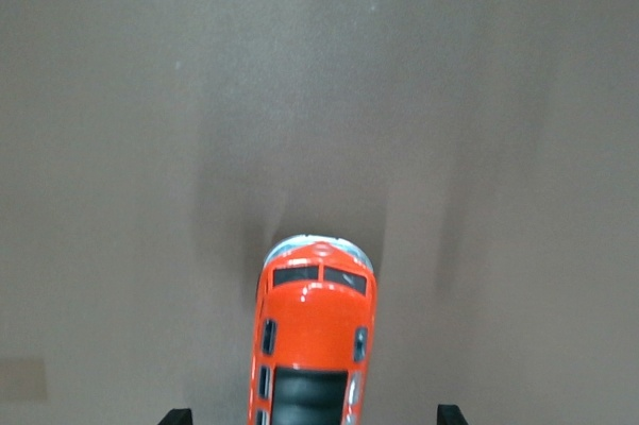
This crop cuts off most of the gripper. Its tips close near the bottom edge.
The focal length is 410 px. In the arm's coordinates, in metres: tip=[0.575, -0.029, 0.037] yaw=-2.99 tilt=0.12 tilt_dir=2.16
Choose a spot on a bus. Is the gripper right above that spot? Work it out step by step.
Bus: at (310, 383)
Where the gripper would land: (317, 415)
Error right in the image ≈ -0.002 m
Error up in the image ≈ 0.019 m
Image right, in the arm's axes = (cos(yaw), sin(yaw)) = (cos(-2.99), sin(-2.99)) = (-0.989, -0.151)
Image up, in the arm's axes = (-sin(yaw), cos(yaw)) = (0.151, -0.989)
Move = error right × image right + error up × image up = -0.002 × (-0.989, -0.151) + 0.019 × (0.151, -0.989) = (0.005, -0.018) m
New position = tip + move = (0.575, -0.029) + (0.005, -0.018) = (0.580, -0.047) m
Distance to move = √(0.005² + (-0.018)²) = 0.019 m
Lined up (within 0.02 m)? 0.019 < 0.02, so yes
